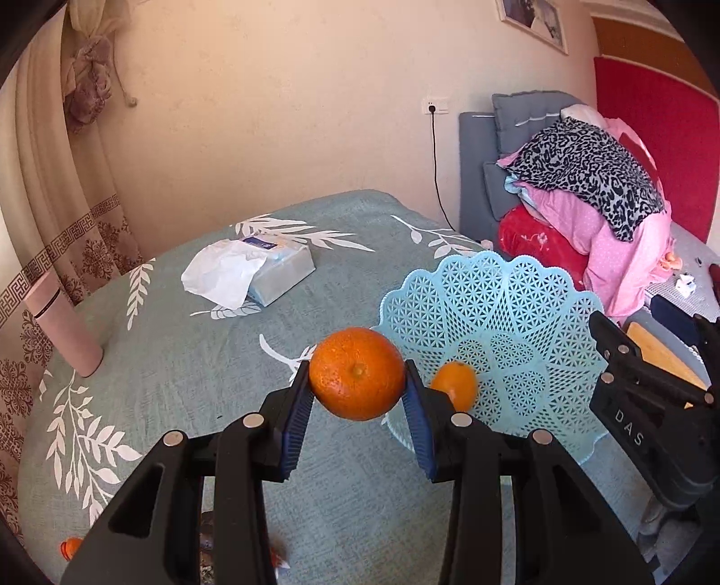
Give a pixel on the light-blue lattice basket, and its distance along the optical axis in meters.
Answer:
[531,297], 0.237 meters

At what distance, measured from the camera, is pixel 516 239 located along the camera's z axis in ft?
4.038

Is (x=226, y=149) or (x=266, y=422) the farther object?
(x=226, y=149)

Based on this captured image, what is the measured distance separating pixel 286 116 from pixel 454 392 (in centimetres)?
115.4

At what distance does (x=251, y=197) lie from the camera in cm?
105.2

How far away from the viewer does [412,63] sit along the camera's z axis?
3.190 ft

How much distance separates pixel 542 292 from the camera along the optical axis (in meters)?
0.230

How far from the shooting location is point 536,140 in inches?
43.31

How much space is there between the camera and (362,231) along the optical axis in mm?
445

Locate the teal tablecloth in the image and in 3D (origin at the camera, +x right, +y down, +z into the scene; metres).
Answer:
[180, 360], at (-0.206, 0.074, 0.271)

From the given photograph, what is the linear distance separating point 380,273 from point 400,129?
3.722 ft

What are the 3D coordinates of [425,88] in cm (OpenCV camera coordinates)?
(34.1, -104.4, 107.4)

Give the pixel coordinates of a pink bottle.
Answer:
(63, 329)

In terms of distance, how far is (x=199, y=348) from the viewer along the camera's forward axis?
0.284 meters

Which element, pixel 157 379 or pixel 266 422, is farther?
pixel 157 379

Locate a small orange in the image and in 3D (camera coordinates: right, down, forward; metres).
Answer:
(455,385), at (0.069, 0.062, 0.180)

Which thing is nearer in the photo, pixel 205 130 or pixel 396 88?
pixel 205 130

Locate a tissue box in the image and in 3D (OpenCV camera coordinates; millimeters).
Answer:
(275, 270), at (-98, -32, 321)

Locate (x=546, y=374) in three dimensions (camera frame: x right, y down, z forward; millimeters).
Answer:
(171, 70, 201)

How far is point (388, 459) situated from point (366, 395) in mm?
121

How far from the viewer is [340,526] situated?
0.142 metres

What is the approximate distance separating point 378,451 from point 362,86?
1.312 m
